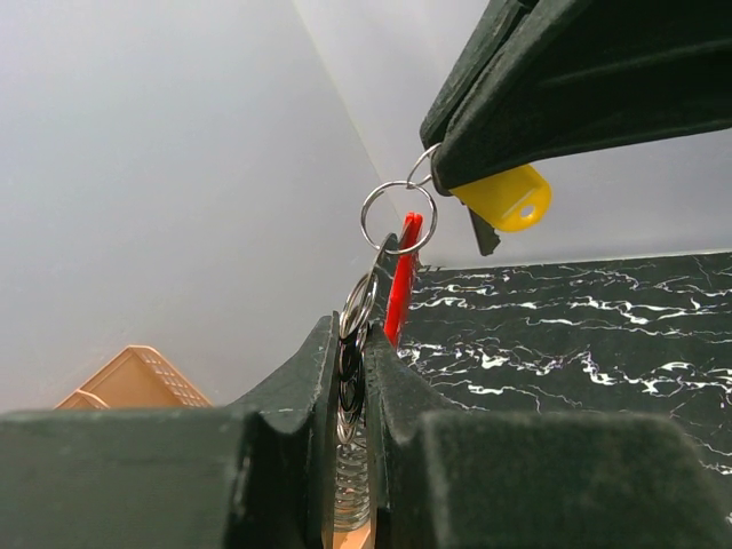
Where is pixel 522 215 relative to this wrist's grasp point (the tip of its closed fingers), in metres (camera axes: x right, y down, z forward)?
(0.058, -0.040, 0.004)

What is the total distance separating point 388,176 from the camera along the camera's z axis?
0.935 metres

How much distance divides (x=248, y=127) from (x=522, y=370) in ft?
1.888

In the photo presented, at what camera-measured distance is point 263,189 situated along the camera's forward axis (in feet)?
2.543

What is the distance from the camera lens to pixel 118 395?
0.582 metres

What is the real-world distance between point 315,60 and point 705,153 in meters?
0.645

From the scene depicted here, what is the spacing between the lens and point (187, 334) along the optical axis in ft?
2.224

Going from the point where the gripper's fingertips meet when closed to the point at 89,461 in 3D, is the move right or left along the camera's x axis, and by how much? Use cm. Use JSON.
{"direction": "left", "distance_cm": 1.7}

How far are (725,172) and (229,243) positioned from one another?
27.96 inches

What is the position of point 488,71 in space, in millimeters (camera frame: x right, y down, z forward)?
(34, -53, 116)

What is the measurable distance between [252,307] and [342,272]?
205mm

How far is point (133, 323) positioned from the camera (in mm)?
629

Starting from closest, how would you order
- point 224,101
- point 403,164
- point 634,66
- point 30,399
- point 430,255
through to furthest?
point 634,66 < point 30,399 < point 224,101 < point 403,164 < point 430,255

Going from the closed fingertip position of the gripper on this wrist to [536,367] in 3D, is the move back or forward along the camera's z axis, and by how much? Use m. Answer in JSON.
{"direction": "forward", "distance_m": 0.439}

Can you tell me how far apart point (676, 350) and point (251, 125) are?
691mm

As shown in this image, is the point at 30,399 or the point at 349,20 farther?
the point at 349,20

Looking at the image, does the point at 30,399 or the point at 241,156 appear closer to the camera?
the point at 30,399

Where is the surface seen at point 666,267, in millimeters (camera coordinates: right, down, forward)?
(433, -15, 623)

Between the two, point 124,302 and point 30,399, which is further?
point 124,302

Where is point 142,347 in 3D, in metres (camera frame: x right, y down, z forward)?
(-0.280, 0.090, 0.580)

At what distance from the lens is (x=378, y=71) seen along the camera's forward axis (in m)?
0.781

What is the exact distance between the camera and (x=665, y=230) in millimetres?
667

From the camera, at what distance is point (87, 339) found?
0.590m

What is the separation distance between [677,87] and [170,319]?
26.25 inches

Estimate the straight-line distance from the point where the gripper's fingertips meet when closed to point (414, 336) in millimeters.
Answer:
650

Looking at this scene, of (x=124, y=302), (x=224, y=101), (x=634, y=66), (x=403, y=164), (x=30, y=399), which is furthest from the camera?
(x=403, y=164)

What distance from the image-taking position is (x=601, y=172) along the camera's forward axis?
667 millimetres
